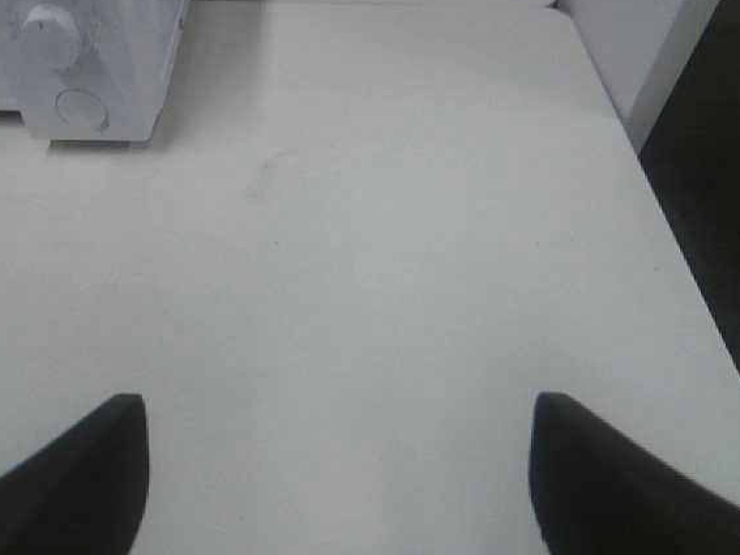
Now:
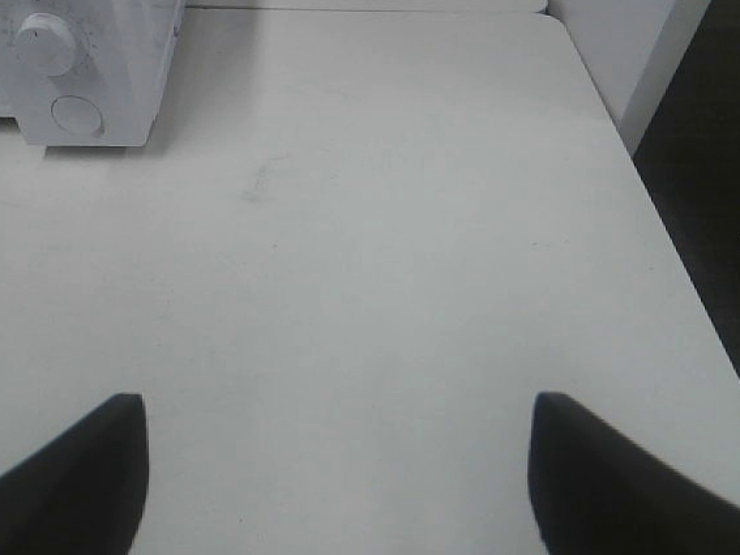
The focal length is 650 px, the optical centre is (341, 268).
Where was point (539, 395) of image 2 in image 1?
[540, 395]
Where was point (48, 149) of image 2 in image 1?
[52, 143]
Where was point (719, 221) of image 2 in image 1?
[724, 219]
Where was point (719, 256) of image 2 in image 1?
[723, 255]
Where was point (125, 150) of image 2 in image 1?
[129, 145]
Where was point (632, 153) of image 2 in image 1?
[638, 151]
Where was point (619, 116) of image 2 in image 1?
[626, 115]
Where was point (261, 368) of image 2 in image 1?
[264, 366]
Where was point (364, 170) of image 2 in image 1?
[369, 166]
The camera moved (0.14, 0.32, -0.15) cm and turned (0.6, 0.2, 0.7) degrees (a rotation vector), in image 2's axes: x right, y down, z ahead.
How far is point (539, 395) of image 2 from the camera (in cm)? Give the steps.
Match in image 1: (540, 395)
Lens distortion: small
Corrected for the turn = (540, 395) rotated by (-0.6, -0.2, -0.7) degrees = (540, 400)
Parallax in y = 400 − 395 = 5 px, too small to triangulate
Depth ≈ 39.6 cm
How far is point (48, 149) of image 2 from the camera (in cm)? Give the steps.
Match in image 1: (52, 143)
Lens distortion: small
Corrected for the turn = (52, 143) rotated by (-0.6, -0.2, -0.7) degrees = (48, 153)
Parallax in y = 153 − 149 = 4 px, too small to triangulate
Depth ≈ 53.4 cm
